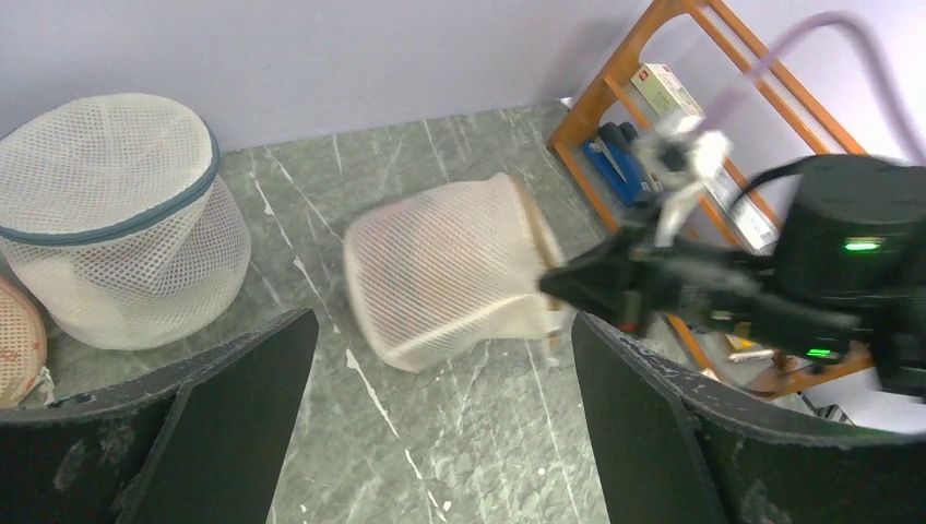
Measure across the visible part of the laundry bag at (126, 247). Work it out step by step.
True size: about 21.1 cm
Opposite edges: (73, 101), (161, 344)
Size in pixels = sqrt((161 - 73)^2 + (344 - 101)^2) = 258 px
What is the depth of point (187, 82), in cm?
45.0
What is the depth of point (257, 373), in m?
0.108
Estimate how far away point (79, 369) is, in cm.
37.5
